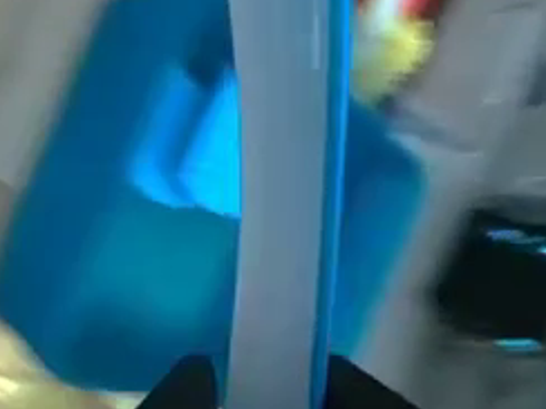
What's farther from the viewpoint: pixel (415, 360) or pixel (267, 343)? Pixel (415, 360).
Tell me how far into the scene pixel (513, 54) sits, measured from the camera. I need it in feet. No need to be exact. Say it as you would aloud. Nine feet.
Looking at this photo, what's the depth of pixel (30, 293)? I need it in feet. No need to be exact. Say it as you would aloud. One foot.
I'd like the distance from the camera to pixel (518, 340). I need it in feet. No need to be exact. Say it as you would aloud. Nine feet.
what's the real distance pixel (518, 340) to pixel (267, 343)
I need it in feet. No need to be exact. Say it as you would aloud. Nine feet.
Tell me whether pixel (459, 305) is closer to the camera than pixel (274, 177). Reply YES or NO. NO.
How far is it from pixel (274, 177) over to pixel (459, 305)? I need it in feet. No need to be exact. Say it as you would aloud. Nine feet.
